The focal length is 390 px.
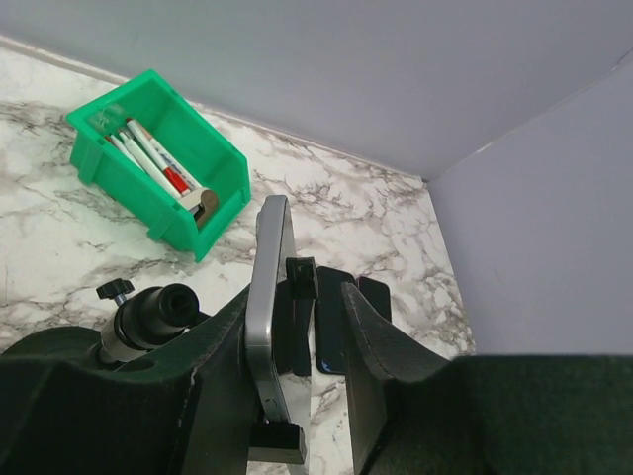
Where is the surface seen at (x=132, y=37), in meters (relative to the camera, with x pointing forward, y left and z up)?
(0.448, 0.219, 0.239)

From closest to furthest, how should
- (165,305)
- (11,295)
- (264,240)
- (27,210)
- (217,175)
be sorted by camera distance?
1. (264,240)
2. (165,305)
3. (11,295)
4. (27,210)
5. (217,175)

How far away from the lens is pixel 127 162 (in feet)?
1.19

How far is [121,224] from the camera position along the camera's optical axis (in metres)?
0.42

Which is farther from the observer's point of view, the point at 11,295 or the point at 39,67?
the point at 39,67

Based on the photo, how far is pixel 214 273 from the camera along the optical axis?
1.526 feet

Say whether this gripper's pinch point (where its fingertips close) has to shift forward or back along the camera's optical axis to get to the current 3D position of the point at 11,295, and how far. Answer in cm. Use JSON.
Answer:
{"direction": "forward", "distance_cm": 18.5}

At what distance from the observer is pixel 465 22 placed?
0.51 meters

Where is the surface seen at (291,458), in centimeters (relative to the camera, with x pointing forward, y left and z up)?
(13.9, 1.0, -7.8)

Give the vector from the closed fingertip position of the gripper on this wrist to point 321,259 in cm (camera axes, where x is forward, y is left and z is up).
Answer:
(43.7, -1.0, -0.7)

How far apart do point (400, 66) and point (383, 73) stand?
0.03 m

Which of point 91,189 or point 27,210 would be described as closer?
point 27,210

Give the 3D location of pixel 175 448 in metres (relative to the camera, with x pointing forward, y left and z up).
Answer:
(0.060, 0.023, -0.032)

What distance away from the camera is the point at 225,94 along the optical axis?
55.5cm

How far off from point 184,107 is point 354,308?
397mm

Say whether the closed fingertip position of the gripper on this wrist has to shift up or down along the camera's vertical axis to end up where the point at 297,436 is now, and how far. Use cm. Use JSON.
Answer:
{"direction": "down", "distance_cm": 4.8}

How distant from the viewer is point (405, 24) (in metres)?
0.49

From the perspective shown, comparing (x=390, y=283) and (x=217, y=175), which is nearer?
(x=217, y=175)

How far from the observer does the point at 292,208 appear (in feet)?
1.94

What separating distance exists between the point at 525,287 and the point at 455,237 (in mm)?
181

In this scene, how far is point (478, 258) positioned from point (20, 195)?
76.8cm

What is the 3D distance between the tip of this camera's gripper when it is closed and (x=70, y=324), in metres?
0.31

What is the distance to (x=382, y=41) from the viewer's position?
0.52 m

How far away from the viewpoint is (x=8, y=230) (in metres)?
0.35

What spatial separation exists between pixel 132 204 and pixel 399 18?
39.4cm

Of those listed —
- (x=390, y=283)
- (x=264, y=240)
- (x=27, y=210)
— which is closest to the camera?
(x=264, y=240)

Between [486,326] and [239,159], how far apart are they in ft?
1.99
